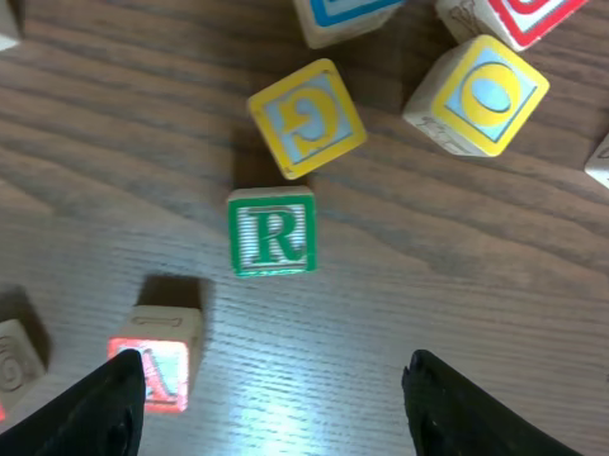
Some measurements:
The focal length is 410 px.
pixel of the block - (x=161, y=361)
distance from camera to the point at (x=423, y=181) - 17.3 cm
